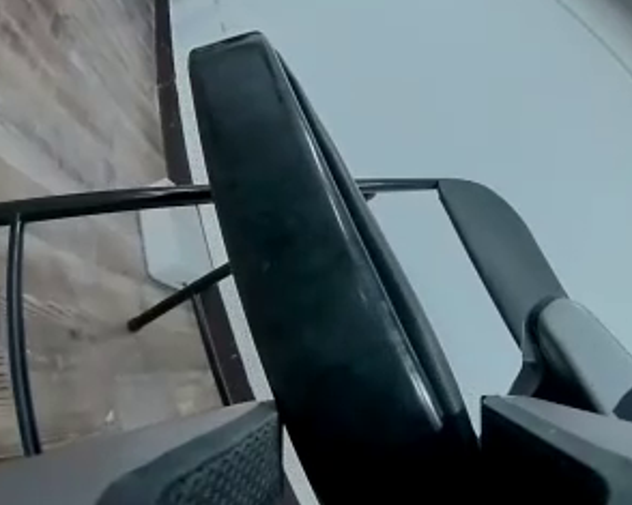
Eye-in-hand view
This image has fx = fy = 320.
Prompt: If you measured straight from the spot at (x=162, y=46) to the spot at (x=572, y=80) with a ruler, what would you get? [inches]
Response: Measured in 3D, the distance from the spot at (x=162, y=46) to the spot at (x=572, y=80) is 77.2 in.

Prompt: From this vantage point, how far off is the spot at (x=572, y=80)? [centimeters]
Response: Relative to the camera, the spot at (x=572, y=80) sits at a depth of 107.0 cm.

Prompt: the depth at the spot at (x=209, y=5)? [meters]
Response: The distance between the lens and the spot at (x=209, y=5) is 1.502 m.

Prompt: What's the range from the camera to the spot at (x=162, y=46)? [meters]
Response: The range from the camera to the spot at (x=162, y=46) is 1.401 m.

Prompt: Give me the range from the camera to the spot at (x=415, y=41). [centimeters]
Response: Measured from the camera, the spot at (x=415, y=41) is 123.1 cm away.

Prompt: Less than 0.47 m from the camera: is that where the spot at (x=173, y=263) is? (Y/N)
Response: N

